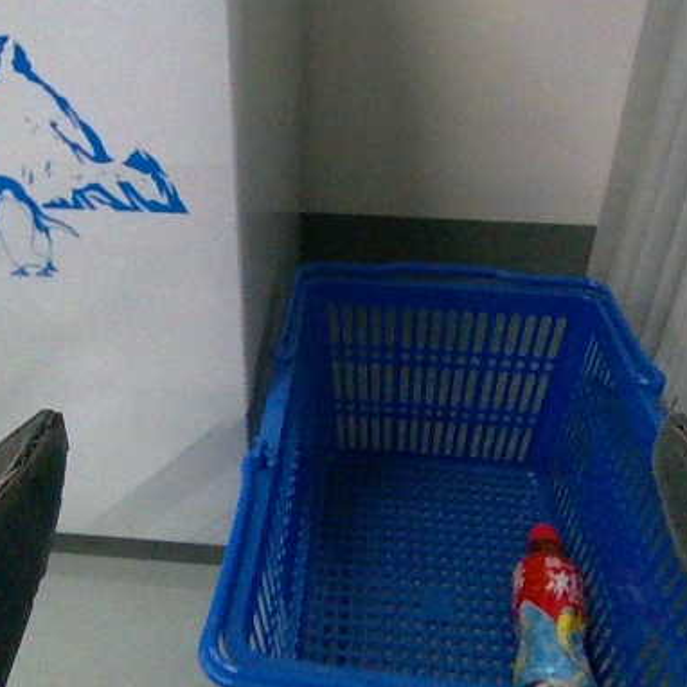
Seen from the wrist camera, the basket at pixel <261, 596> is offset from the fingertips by 33 mm to the left.
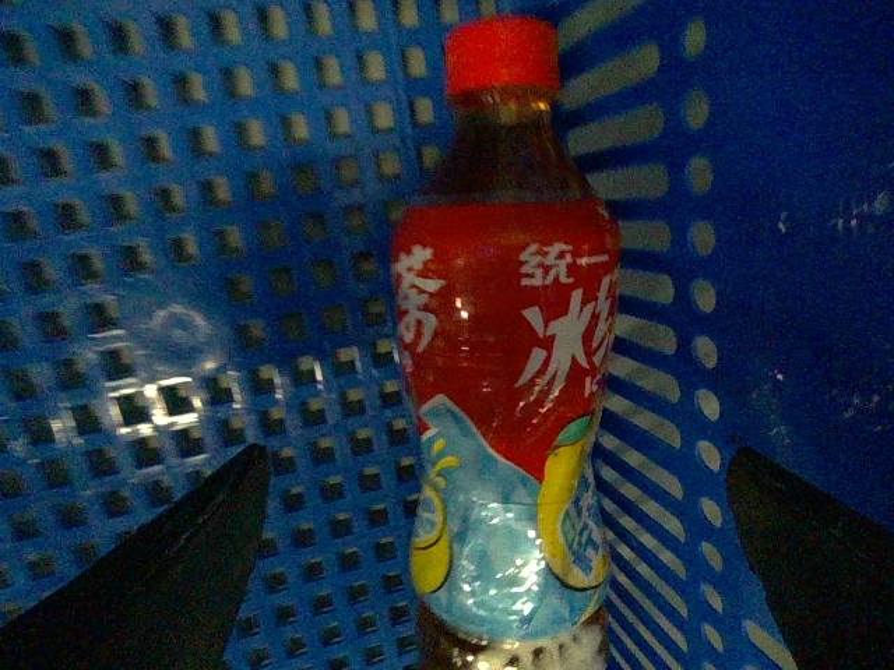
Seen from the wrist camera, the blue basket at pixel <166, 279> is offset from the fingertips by 93 mm to the left.
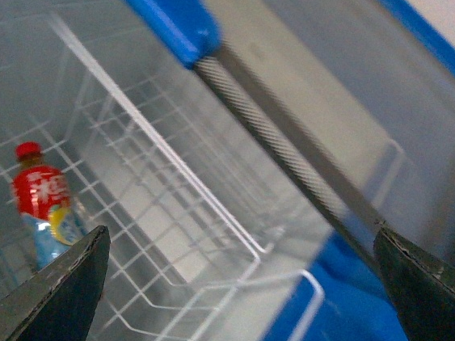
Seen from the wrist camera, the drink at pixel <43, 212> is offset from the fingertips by 202 mm to the left.
